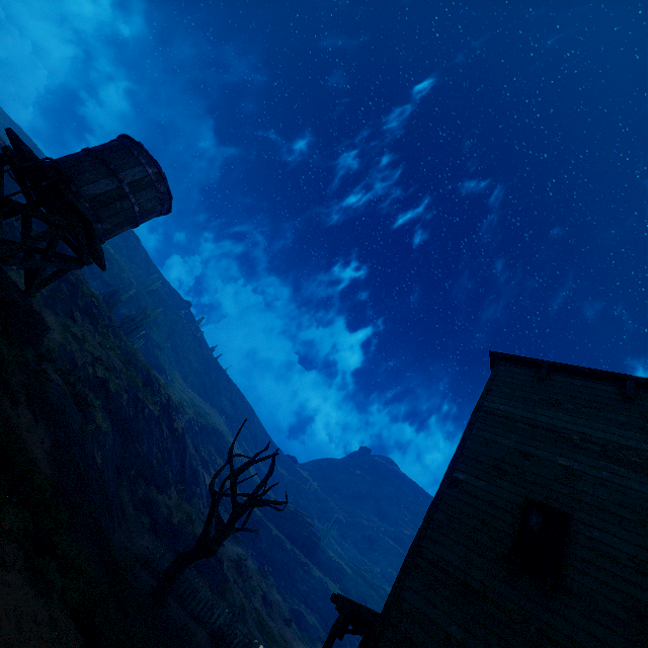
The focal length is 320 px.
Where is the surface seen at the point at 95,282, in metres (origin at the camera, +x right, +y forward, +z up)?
(-34.18, 48.50, 6.14)

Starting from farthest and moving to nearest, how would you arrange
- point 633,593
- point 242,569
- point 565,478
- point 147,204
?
point 242,569 > point 147,204 > point 565,478 > point 633,593

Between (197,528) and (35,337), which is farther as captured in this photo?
(197,528)

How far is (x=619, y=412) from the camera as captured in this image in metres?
7.62

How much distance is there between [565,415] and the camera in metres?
8.00

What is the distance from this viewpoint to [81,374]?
1709cm

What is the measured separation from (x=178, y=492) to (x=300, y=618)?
86.3ft

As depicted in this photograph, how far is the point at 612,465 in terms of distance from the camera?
6.84m

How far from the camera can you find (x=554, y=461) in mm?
7254

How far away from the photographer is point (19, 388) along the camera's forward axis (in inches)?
327

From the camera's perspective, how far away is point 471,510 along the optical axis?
7016mm

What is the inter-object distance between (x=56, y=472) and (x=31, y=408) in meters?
1.87

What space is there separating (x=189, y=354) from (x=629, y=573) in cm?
8168

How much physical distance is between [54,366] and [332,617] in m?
48.4

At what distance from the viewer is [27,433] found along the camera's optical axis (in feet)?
25.4

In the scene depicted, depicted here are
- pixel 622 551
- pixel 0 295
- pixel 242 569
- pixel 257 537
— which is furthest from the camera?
pixel 257 537

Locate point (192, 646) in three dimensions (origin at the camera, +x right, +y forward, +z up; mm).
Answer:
(-4322, 10680, -10630)

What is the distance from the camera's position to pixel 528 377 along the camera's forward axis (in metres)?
9.22

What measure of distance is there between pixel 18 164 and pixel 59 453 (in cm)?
774

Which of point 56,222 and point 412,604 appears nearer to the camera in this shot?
point 412,604

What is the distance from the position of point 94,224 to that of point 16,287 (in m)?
2.65

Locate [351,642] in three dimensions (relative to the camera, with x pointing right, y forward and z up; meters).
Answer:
(3.69, 42.91, -42.17)

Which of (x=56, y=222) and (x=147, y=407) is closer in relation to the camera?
(x=56, y=222)
